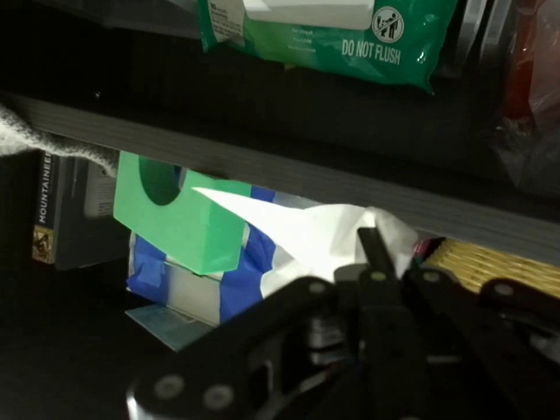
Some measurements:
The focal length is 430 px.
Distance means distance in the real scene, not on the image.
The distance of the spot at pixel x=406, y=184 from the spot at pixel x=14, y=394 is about 536 mm.
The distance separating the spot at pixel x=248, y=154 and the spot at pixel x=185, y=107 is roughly 455 mm.
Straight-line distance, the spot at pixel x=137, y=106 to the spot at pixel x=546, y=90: 637 mm.
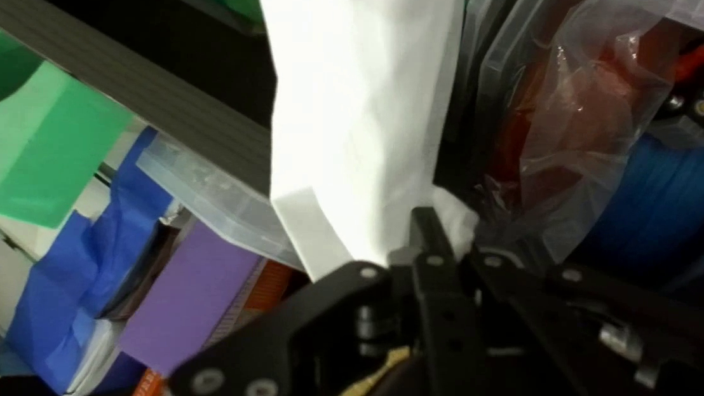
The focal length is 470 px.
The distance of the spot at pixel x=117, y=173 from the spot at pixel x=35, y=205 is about 80 mm.
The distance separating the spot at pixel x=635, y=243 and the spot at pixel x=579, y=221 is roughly 113 mm.
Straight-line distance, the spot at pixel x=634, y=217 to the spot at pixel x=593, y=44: 135 mm.
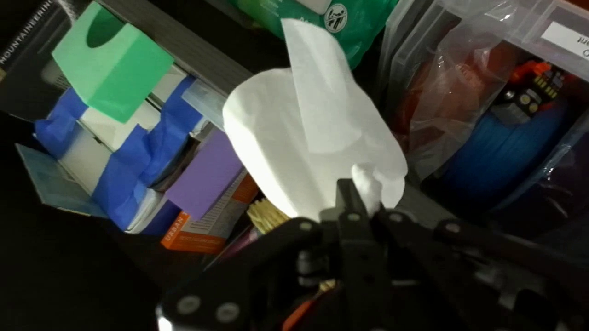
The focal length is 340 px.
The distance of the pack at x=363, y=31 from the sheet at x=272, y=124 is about 211 mm.
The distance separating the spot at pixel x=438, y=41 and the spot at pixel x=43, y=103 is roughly 628 mm.
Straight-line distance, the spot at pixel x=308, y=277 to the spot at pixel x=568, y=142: 314 mm.
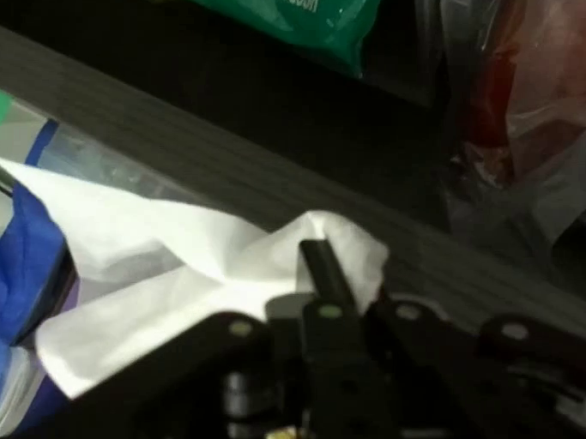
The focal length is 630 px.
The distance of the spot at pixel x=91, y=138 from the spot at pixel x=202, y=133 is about 47 mm.
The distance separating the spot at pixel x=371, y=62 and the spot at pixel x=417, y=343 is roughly 415 mm.
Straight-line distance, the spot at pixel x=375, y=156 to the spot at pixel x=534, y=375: 427 mm.
